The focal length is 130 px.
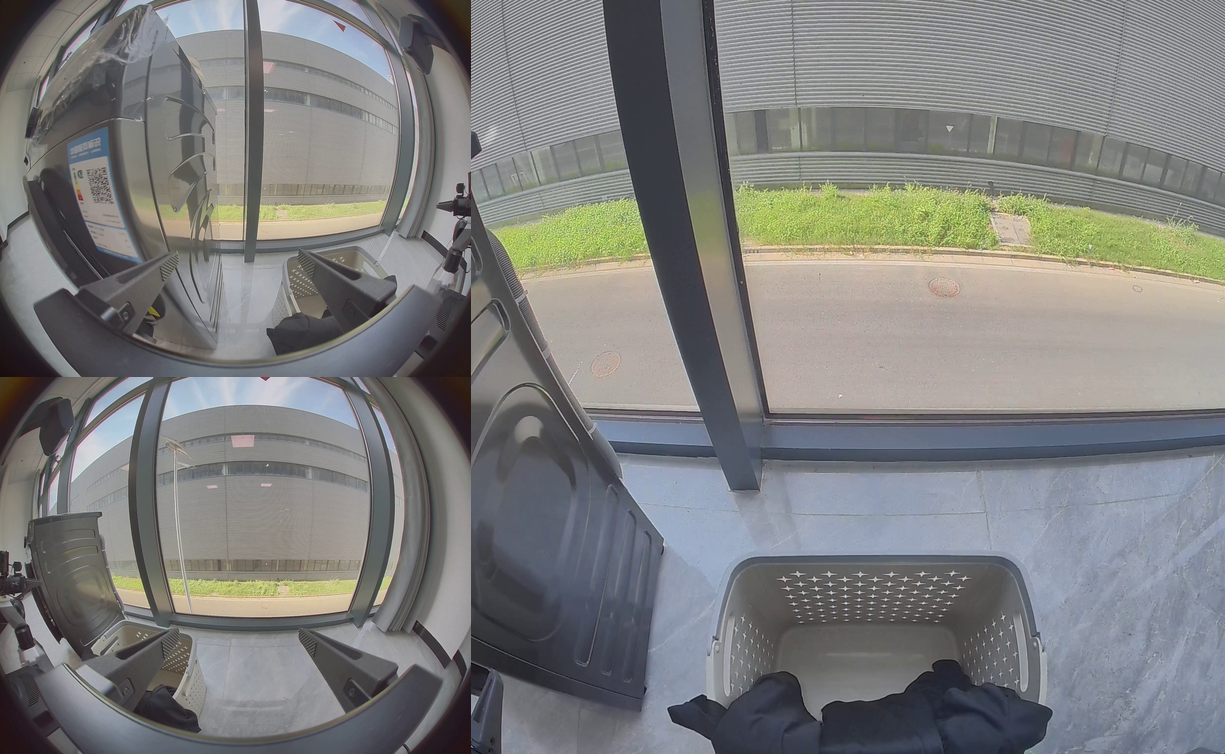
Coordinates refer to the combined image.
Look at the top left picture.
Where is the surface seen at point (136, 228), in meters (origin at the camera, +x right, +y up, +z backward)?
(-0.079, -0.032, -0.085)

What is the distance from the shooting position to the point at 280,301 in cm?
29.5

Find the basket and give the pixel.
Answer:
(290,289)

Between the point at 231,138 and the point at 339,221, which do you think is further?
the point at 339,221

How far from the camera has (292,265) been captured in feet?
1.31

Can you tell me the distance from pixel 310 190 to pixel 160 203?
0.88 m

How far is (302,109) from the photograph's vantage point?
615 mm

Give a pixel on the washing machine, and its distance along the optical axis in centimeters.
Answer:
(163, 187), 12.3 centimeters

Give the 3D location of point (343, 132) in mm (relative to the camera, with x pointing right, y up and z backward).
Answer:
(717, 368, -646)

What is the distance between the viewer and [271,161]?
0.72 meters

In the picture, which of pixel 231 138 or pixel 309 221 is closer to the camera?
pixel 231 138

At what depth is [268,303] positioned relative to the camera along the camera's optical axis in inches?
18.92

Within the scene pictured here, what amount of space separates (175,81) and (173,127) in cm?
6.4

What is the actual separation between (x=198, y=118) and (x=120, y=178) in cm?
20.4

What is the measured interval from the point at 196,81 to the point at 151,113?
0.17m

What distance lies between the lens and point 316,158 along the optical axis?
2.327 ft

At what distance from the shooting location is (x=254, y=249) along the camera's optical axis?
0.74m

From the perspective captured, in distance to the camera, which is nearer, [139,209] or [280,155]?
[139,209]

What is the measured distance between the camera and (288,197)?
2.609ft
